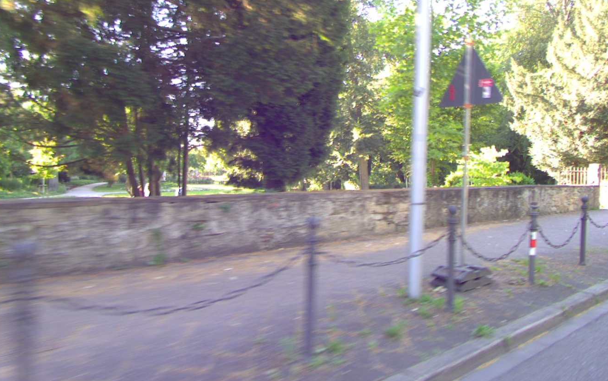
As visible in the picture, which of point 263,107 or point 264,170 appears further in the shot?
point 264,170

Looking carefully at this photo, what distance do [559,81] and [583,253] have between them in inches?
748

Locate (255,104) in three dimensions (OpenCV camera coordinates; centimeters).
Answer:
(-110, -185, 1009)

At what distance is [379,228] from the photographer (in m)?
9.32

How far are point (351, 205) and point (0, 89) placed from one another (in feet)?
43.5

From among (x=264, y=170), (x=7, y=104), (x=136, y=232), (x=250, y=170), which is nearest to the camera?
(x=136, y=232)

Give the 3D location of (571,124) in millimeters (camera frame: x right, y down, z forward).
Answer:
(12330, -2988, 22741)

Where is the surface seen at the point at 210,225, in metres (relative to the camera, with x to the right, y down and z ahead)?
(-1.37, 0.50, 6.62)

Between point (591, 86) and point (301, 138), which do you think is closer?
point (301, 138)

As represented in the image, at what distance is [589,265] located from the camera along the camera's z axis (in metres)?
7.42

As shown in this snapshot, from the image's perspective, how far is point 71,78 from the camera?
6.63m

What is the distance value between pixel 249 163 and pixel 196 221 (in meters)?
7.48

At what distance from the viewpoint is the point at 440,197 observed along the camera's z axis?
1085cm

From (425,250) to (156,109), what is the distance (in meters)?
5.77

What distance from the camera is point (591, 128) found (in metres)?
22.6

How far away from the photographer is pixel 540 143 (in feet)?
74.5

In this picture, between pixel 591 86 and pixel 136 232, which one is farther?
pixel 591 86

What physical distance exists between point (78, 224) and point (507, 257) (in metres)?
6.44

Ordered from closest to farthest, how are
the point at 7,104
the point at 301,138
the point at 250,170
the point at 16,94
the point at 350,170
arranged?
the point at 301,138 < the point at 250,170 < the point at 16,94 < the point at 7,104 < the point at 350,170

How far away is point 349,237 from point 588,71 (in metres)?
19.2

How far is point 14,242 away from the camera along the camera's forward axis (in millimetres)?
4833

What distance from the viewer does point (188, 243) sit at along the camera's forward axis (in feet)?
20.9

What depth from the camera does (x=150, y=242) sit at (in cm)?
594
